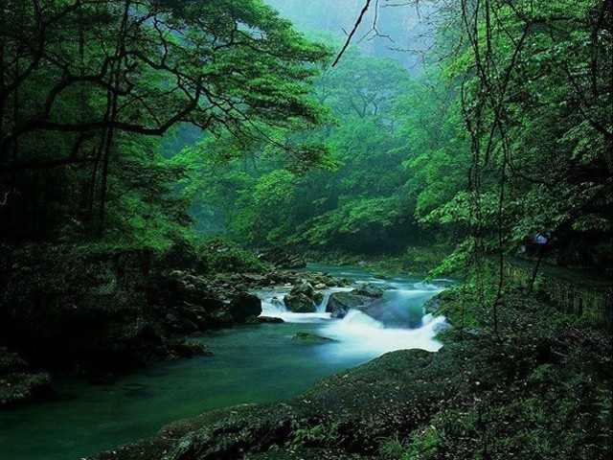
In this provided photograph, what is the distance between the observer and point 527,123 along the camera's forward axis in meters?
6.92

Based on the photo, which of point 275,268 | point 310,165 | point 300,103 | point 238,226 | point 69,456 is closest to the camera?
point 69,456

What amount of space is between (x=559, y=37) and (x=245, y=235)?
27.6 m

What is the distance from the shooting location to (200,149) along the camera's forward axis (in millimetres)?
13641

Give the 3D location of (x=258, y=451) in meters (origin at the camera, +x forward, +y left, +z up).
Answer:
(3.52, 0.38, -1.72)

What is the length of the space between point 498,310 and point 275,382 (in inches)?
154

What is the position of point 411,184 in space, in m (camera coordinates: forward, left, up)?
(25.48, -5.91, 2.56)

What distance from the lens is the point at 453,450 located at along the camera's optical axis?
3.31 m

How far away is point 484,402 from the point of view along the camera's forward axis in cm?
397

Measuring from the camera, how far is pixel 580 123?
5516 mm

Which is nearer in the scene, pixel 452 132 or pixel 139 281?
pixel 139 281

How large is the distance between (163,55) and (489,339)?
8.88 metres

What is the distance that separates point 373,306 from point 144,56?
8.70 meters

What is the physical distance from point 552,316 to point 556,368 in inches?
120

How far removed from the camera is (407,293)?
15008 millimetres

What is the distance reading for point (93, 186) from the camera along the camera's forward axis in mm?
9562

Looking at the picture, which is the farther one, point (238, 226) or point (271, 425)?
point (238, 226)

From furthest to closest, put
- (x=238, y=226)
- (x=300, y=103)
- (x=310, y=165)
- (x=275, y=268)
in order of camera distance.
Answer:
1. (x=238, y=226)
2. (x=275, y=268)
3. (x=310, y=165)
4. (x=300, y=103)

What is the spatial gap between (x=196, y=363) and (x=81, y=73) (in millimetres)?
6221

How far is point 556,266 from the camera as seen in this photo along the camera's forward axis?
9.37 metres

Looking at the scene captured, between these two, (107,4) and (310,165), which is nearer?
(107,4)

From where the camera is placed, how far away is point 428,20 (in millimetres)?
3070

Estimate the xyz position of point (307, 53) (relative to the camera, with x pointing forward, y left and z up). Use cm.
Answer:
(959, -3, 375)
